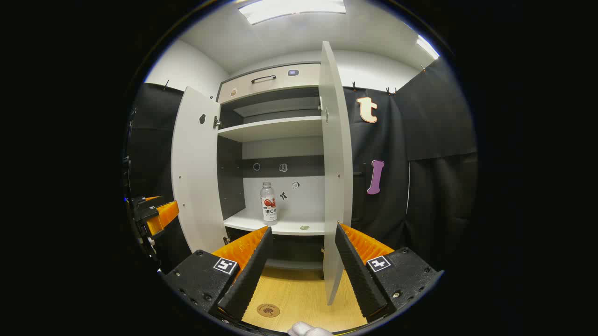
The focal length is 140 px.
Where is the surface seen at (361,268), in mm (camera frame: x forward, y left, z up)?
(67, -42, -67)

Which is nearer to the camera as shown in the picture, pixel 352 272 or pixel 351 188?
pixel 352 272

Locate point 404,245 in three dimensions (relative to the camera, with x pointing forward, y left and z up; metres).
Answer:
(0.913, -1.059, -0.759)

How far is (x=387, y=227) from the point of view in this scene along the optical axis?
103.3cm

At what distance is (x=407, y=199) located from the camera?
98.6cm

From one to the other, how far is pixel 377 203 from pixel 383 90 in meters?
1.289

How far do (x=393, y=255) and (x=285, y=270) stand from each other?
0.698m

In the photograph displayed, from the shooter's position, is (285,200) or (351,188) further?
(285,200)

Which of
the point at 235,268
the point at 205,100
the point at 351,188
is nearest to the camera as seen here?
the point at 235,268

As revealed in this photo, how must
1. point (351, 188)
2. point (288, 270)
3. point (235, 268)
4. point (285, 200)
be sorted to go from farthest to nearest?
point (285, 200), point (288, 270), point (351, 188), point (235, 268)

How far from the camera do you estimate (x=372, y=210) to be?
1045mm

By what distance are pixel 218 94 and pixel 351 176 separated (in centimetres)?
73.7

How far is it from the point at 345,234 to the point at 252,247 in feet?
0.280

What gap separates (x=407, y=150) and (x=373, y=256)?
1.323 metres

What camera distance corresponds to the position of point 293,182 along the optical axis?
2.526ft

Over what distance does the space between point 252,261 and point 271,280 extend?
623 mm

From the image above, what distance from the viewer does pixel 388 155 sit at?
3.265 ft

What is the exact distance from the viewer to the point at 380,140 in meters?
0.993

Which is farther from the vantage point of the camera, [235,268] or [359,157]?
[359,157]

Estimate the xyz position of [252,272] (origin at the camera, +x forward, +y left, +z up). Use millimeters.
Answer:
(74, 34, -77)

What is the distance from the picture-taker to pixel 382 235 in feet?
3.426

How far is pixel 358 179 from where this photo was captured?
3.427 feet

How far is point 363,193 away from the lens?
104.8cm
